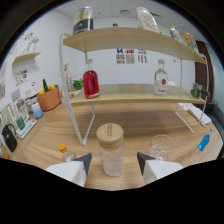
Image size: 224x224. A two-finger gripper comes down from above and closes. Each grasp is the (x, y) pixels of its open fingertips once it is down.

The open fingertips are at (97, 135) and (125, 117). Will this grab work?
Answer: No

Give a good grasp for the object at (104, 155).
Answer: [[92, 146], [129, 142]]

